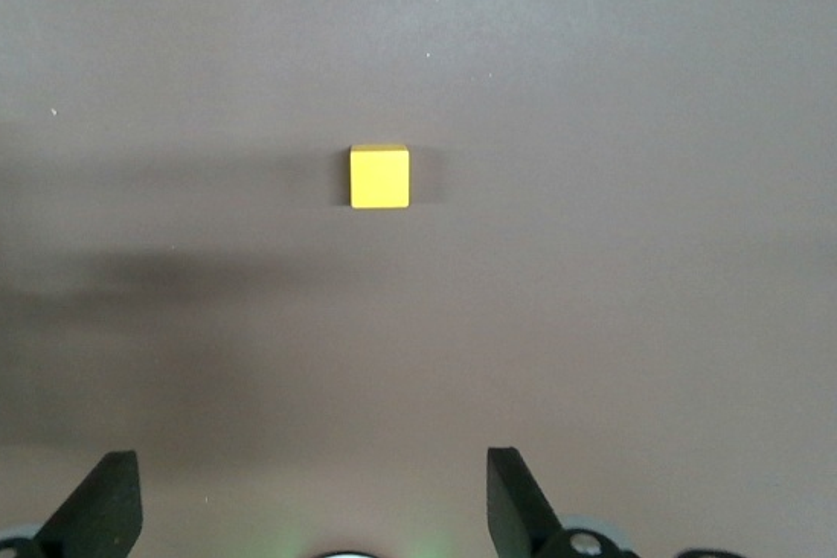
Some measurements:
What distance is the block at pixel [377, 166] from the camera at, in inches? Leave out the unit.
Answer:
20.0
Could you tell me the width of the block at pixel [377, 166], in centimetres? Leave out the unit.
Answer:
5.0
